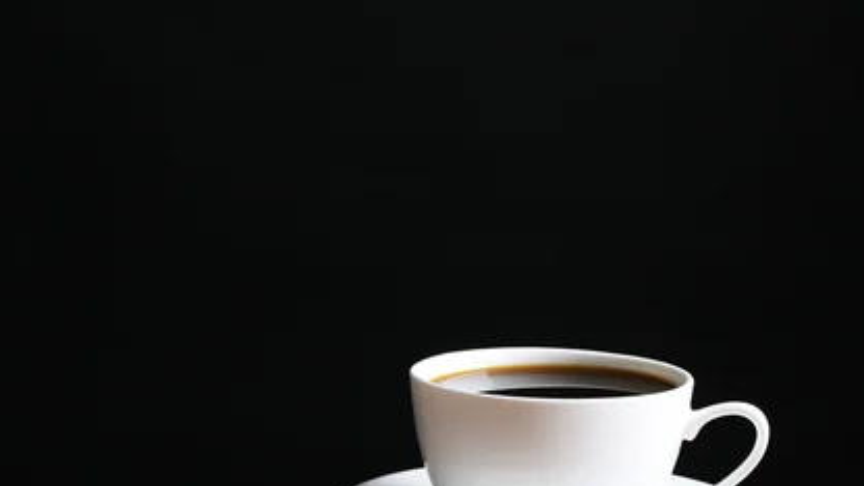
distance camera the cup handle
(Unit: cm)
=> 85.2 centimetres
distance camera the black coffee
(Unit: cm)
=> 86.1 centimetres
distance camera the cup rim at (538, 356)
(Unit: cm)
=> 87.1 centimetres
